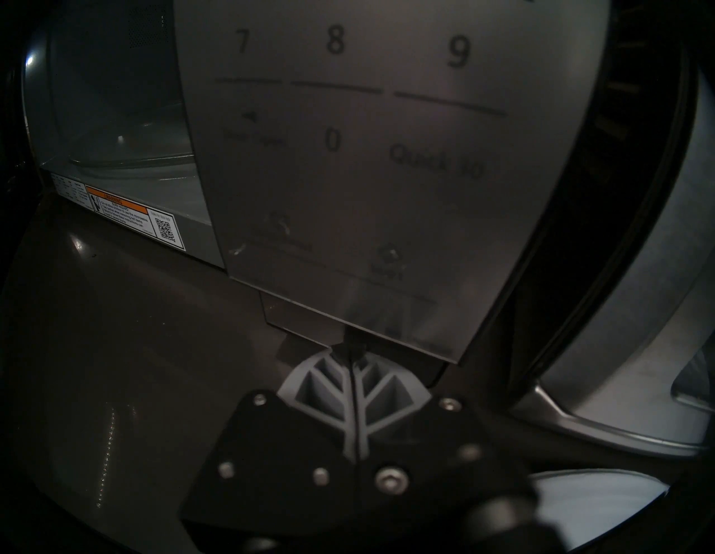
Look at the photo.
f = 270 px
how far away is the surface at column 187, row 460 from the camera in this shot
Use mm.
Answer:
97
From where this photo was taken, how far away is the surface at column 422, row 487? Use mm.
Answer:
47
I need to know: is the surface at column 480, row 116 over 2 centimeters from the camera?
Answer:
yes
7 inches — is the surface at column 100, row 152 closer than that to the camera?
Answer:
no
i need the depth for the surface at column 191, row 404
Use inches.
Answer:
4.6
